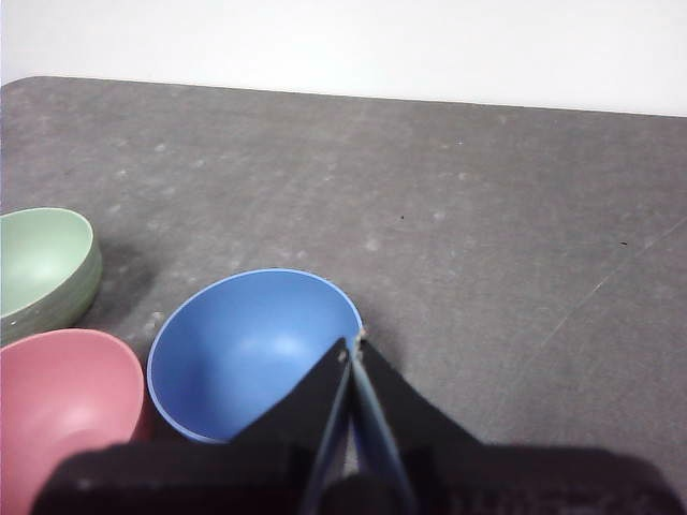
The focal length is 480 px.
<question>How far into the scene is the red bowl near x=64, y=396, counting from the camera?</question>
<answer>39 centimetres or so.</answer>
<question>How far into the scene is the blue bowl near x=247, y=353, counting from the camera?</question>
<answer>40 centimetres or so.</answer>
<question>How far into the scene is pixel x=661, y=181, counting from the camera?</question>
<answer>56 centimetres or so.</answer>
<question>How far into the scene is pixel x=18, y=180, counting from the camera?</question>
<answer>64 centimetres or so.</answer>
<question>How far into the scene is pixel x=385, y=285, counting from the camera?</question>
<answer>46 centimetres or so.</answer>
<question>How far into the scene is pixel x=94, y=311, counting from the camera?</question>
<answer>46 centimetres or so.</answer>
